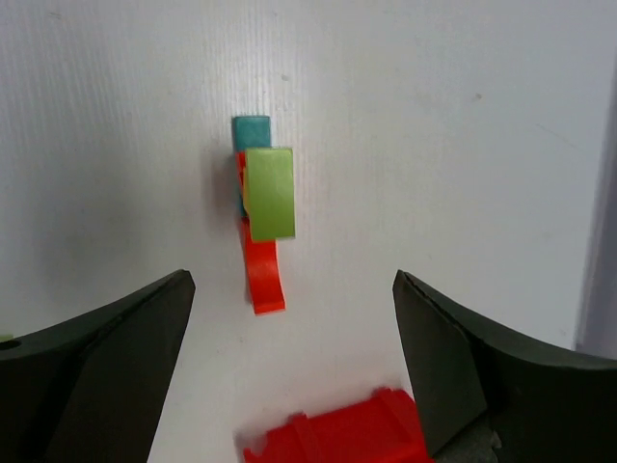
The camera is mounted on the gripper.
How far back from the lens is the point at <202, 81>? Around 27.0 cm.
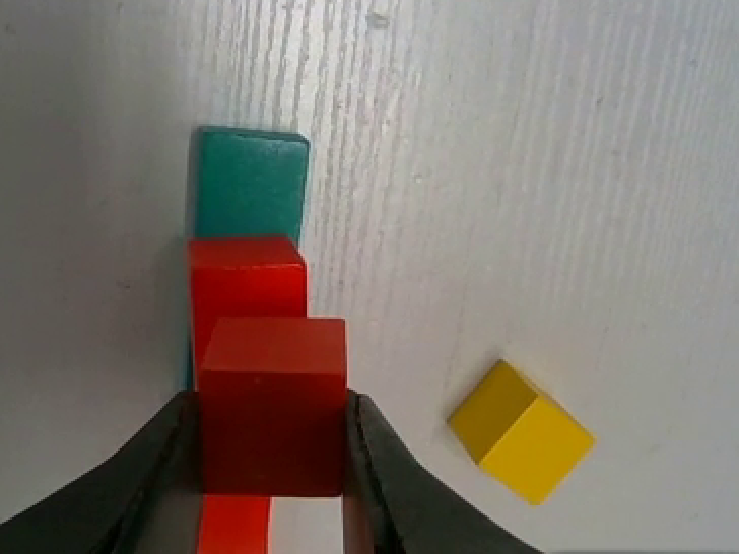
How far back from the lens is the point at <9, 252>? Around 18.9 cm.
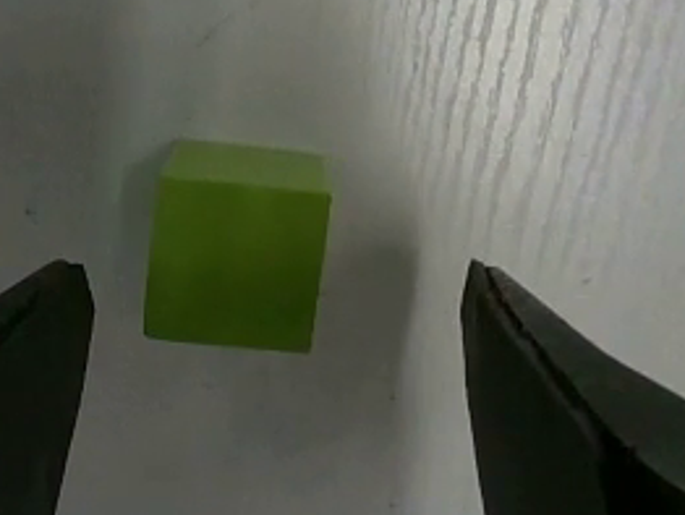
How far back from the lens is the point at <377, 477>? Around 18.8 cm.
